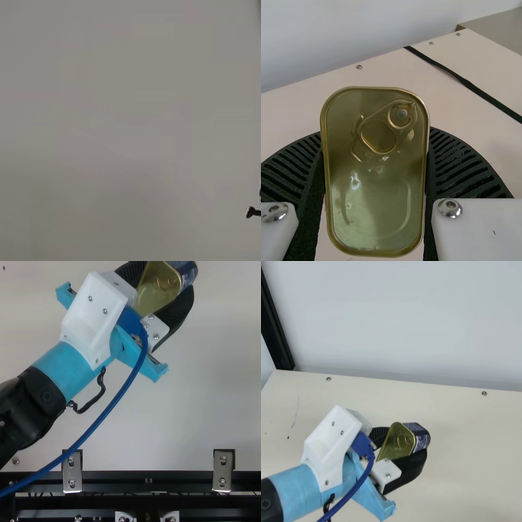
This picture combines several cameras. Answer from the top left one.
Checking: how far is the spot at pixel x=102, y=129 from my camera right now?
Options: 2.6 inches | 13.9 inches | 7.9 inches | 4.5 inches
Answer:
13.9 inches
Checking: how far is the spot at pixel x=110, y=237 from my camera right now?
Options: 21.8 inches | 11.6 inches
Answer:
11.6 inches
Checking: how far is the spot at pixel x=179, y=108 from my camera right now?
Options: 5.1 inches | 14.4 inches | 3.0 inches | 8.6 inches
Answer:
14.4 inches
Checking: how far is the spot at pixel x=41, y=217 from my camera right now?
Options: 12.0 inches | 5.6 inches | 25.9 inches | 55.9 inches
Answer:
12.0 inches
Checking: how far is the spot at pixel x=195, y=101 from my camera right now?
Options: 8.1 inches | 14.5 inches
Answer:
14.5 inches
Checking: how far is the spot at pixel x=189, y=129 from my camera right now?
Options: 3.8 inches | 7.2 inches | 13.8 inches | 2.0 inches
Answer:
13.8 inches
